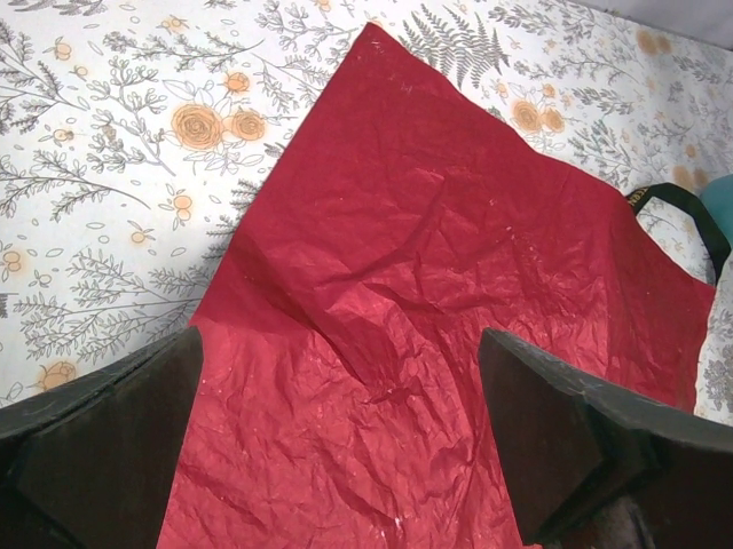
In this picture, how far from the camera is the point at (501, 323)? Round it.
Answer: About 46 cm
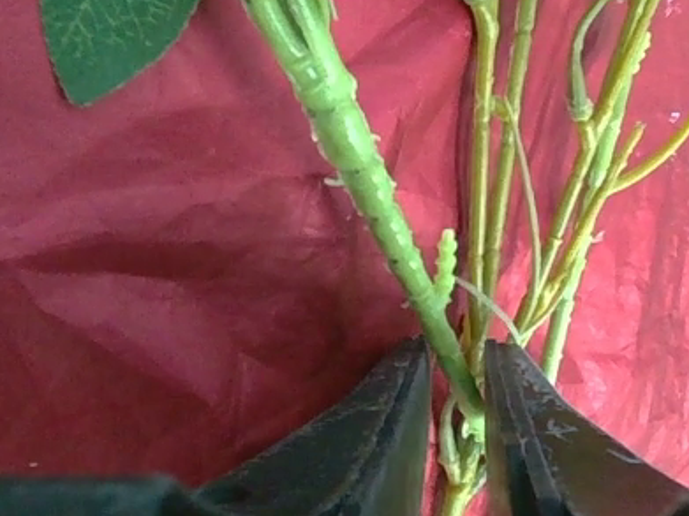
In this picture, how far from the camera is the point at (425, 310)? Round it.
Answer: About 13 cm
